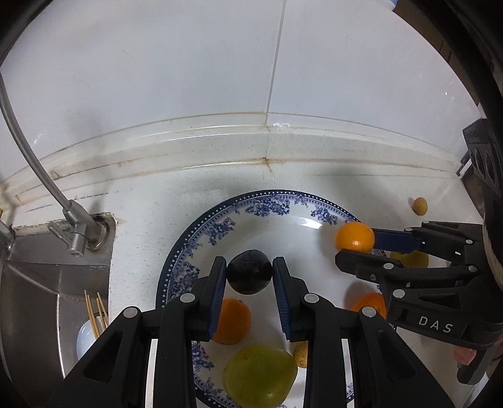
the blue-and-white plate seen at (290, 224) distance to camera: 0.18m
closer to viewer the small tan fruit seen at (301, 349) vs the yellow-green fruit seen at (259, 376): The yellow-green fruit
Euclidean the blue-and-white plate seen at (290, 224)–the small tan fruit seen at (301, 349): 0.11m
